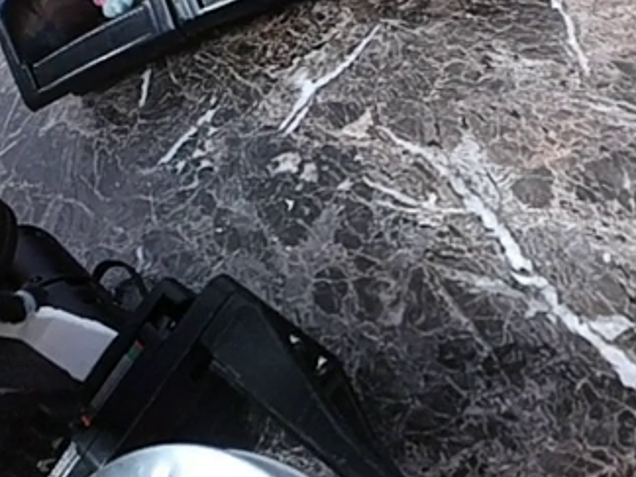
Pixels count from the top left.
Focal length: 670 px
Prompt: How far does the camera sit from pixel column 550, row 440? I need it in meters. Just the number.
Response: 0.189

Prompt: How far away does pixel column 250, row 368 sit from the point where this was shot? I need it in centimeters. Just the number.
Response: 17.6

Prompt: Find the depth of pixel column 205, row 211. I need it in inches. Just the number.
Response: 12.0

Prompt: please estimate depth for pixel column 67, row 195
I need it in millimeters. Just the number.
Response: 367

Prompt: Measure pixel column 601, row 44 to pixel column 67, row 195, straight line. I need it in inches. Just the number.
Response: 11.3

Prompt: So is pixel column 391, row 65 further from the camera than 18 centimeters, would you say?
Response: yes

